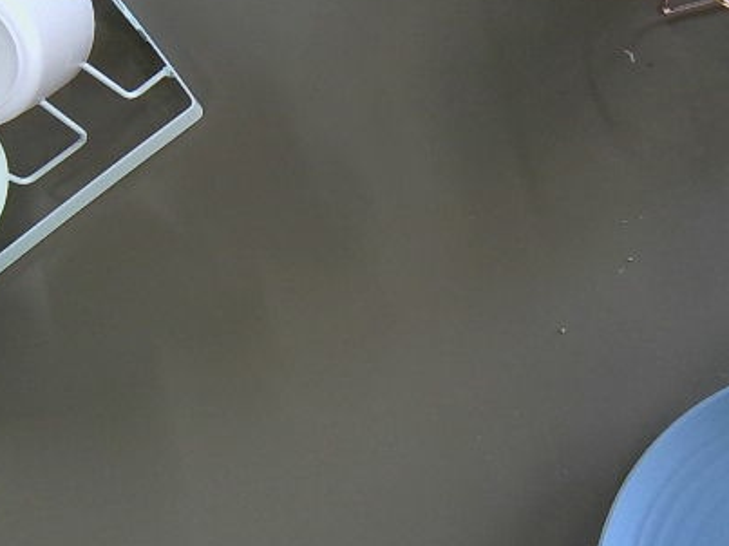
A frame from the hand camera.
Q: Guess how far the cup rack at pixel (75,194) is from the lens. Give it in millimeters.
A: The cup rack at pixel (75,194) has a depth from the camera of 462 millimeters.
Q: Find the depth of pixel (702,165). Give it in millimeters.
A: Relative to the camera, pixel (702,165) sits at a depth of 425 millimeters.
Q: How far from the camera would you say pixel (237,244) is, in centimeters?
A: From where the picture was taken, pixel (237,244) is about 44.8 centimeters away.
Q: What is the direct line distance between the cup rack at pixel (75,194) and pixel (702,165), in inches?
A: In the real scene, the cup rack at pixel (75,194) and pixel (702,165) are separated by 13.0 inches, point to point.
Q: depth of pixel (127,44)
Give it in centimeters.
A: The depth of pixel (127,44) is 47.3 centimeters.
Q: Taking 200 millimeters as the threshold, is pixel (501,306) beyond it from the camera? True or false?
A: true
